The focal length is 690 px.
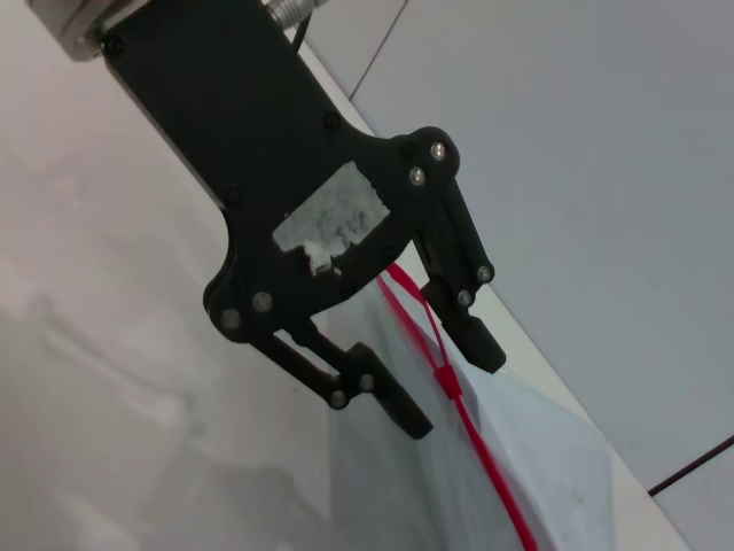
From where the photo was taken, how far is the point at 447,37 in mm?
504

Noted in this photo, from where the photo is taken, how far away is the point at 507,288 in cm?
49.7

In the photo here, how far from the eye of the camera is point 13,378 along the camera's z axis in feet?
0.893

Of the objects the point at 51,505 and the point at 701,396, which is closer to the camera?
the point at 51,505

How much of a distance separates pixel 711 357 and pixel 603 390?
0.074 metres

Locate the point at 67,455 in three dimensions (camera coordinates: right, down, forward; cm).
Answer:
(-11.5, 6.7, 26.3)

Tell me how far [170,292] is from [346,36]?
0.332 m

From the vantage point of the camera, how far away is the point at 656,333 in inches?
16.43

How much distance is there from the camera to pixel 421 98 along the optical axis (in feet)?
1.753

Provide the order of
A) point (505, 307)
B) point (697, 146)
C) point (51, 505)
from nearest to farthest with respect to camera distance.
1. point (51, 505)
2. point (697, 146)
3. point (505, 307)

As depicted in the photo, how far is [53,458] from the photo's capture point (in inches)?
10.23

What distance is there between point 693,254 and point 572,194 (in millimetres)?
84

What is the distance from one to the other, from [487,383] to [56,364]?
242 mm

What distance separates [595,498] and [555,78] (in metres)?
0.256

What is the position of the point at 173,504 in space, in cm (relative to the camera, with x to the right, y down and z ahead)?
(-7.8, 8.8, 27.2)

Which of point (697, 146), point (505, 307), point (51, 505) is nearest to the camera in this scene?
point (51, 505)

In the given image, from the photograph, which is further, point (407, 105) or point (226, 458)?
point (407, 105)

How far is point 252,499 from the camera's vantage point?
29.0 cm

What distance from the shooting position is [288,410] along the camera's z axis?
0.330 m

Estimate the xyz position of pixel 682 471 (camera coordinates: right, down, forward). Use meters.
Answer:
(0.183, 0.115, 0.417)

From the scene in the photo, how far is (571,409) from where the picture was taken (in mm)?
449

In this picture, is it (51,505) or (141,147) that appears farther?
(141,147)

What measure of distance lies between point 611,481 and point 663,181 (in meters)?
0.180
